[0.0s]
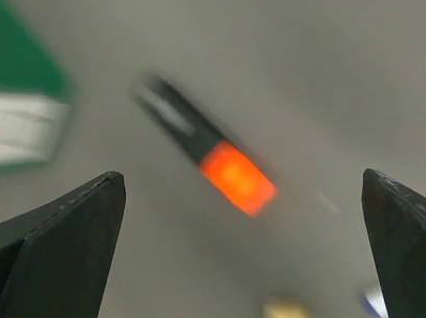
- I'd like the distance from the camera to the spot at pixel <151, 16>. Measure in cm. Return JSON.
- {"estimate_cm": 29.0}
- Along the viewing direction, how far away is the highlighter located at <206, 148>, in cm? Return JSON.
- {"estimate_cm": 26.6}
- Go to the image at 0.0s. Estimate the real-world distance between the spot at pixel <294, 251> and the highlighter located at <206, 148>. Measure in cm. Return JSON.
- {"estimate_cm": 8.7}
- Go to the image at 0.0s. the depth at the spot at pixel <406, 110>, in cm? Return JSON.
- {"estimate_cm": 23.4}
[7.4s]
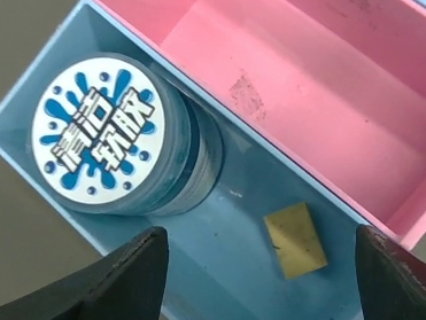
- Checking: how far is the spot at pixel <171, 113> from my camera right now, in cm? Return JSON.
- {"estimate_cm": 17.5}
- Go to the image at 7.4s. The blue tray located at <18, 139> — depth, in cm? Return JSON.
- {"estimate_cm": 20.5}
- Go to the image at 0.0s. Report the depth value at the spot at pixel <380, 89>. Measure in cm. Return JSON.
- {"estimate_cm": 23.8}
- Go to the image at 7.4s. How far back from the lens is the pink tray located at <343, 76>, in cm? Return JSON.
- {"estimate_cm": 23.1}
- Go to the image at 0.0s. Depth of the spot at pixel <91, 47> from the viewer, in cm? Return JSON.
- {"estimate_cm": 31.1}
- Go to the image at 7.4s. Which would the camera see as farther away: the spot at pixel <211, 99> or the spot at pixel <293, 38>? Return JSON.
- {"estimate": "spot at pixel <293, 38>"}
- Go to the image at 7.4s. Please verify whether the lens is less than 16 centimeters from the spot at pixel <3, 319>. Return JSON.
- {"estimate": true}
